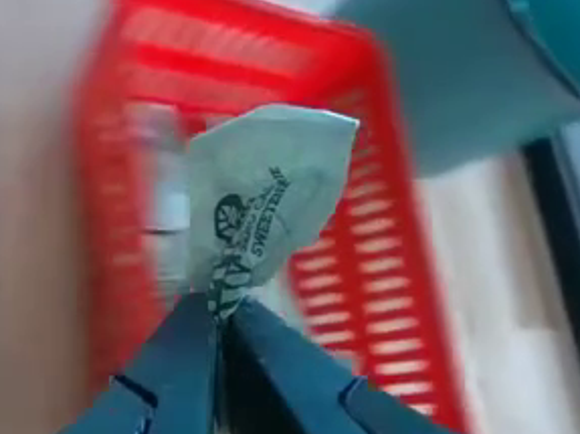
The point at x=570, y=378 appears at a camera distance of 0.38 metres.
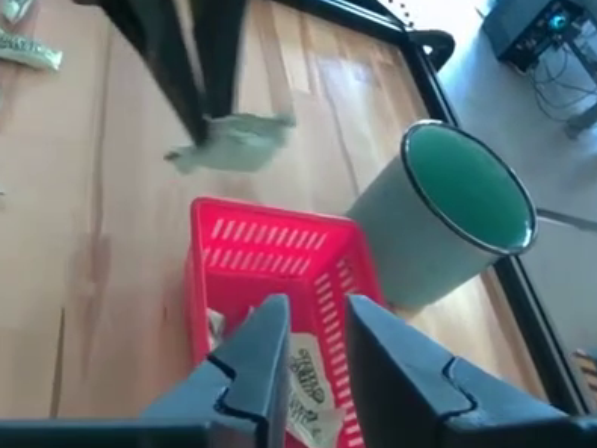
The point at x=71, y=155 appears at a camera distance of 0.32 metres.
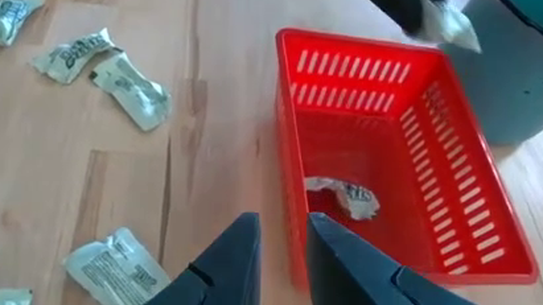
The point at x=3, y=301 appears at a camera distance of 0.19 metres.
